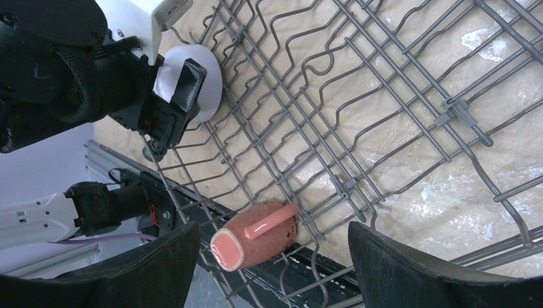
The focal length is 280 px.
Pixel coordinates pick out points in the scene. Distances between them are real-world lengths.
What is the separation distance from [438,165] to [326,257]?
0.550ft

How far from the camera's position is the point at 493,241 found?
0.231 metres

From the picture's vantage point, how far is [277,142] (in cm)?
35.1

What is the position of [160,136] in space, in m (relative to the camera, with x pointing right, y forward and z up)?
(-0.125, 0.298, 0.022)

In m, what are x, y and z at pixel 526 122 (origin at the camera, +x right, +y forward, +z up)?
(0.188, 0.206, 0.026)

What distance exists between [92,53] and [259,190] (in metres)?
0.245

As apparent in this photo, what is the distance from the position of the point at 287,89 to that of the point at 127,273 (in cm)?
28.1

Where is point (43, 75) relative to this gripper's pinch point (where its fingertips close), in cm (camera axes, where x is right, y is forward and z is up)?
(-13.8, 1.9, 8.5)

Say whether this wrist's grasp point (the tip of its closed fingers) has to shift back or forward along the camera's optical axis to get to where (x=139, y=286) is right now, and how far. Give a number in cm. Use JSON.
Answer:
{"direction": "back", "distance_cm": 6.7}

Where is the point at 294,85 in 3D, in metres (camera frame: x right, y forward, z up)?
(0.021, 0.323, 0.083)

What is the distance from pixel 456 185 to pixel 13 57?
32.4cm

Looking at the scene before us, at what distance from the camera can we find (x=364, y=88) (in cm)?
27.6

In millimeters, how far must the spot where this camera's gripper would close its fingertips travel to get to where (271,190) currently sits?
223

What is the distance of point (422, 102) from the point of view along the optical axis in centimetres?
24.7

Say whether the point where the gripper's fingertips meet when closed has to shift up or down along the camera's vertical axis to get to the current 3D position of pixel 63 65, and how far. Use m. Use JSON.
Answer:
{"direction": "up", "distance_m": 0.093}

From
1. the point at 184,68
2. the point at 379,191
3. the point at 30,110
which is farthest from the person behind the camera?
the point at 379,191

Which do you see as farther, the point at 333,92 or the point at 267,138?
the point at 267,138

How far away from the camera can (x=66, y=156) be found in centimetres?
68.5

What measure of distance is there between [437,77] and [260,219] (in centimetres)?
22.1

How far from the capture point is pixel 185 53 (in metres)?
0.355

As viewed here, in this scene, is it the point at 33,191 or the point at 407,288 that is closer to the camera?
the point at 407,288

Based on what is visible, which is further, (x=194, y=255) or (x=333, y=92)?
(x=333, y=92)

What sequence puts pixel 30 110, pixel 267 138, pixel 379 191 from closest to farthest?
pixel 30 110 → pixel 379 191 → pixel 267 138

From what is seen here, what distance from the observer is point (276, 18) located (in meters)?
0.323

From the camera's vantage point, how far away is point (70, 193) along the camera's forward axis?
44.4cm

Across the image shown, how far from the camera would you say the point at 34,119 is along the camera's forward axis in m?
0.189

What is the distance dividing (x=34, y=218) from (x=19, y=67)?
1.092ft
